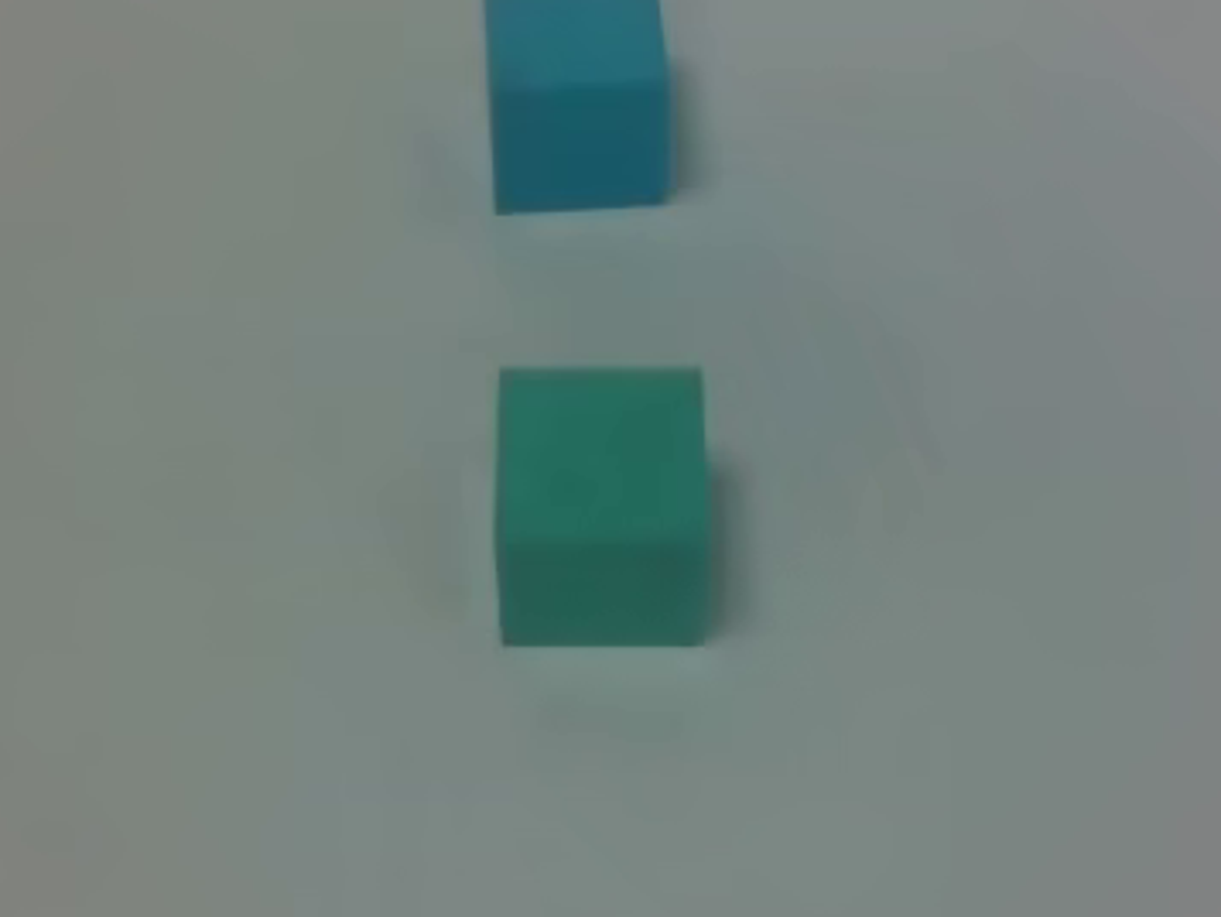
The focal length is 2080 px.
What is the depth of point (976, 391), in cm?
45.3
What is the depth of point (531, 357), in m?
0.46
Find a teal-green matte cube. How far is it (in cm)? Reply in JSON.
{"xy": [603, 501], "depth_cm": 39.0}
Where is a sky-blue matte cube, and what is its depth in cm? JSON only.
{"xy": [572, 87], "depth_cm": 45.6}
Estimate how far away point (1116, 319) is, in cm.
46.6
